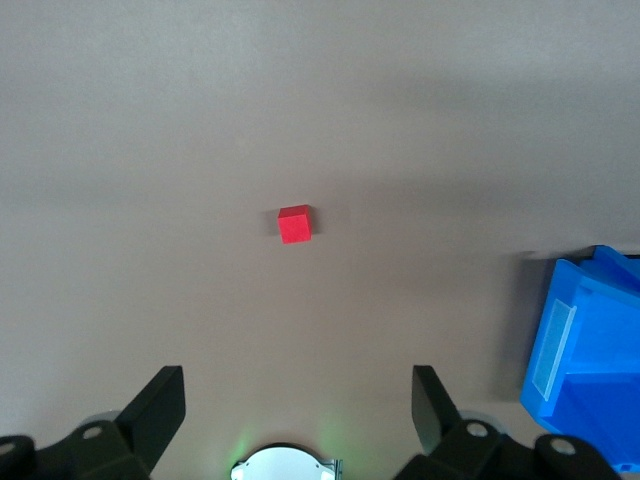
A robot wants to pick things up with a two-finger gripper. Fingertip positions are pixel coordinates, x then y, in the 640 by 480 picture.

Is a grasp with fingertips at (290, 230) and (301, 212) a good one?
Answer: No

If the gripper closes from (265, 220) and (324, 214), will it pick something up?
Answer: Yes

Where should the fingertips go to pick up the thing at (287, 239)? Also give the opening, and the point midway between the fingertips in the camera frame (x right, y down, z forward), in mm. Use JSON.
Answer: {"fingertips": [[273, 224], [318, 218]], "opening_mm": 57, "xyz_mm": [-34, -28, 482]}

